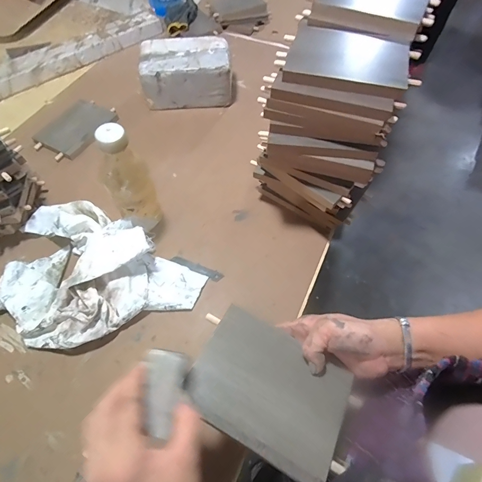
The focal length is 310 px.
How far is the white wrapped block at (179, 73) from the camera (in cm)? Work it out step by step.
Edges: (138, 73), (232, 73)
Real size ≈ 22.2 cm
Apparent size = 232 - 138 = 94 px
Distance = focal length · real size / apparent size = 310 · 22.2 / 94 = 73.2 cm
